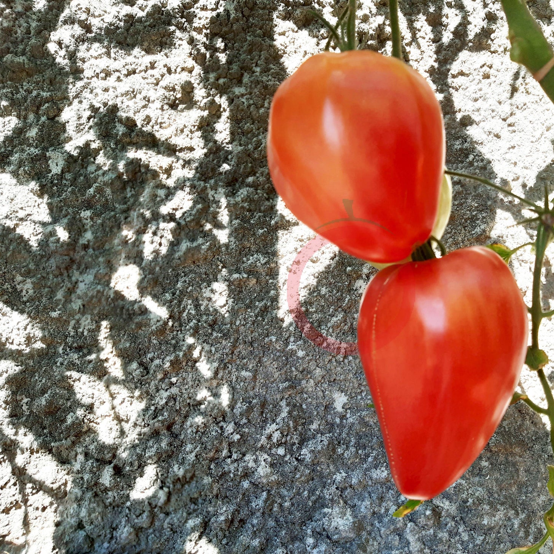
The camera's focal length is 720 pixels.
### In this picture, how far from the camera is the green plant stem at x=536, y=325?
12.3 inches or so.

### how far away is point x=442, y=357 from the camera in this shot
Approximately 9.7 inches.

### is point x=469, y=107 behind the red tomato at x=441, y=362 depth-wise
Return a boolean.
True

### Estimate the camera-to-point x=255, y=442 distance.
Roughly 15.6 inches from the viewpoint.

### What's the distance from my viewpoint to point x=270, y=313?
Somewhere near 16.6 inches.

